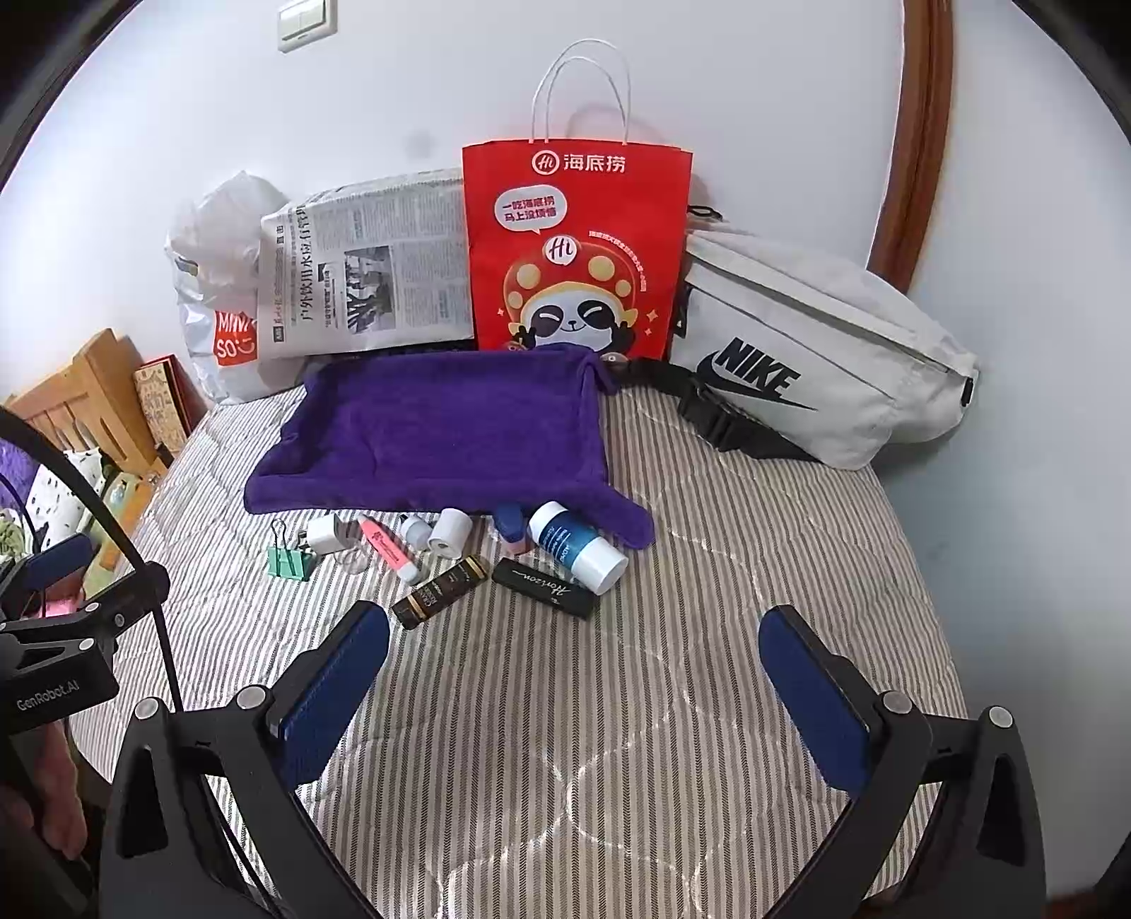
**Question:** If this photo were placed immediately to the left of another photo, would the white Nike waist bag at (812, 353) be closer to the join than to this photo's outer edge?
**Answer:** Yes

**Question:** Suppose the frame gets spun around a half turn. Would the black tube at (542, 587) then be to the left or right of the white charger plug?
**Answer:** Left

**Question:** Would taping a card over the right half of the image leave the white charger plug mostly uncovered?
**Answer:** Yes

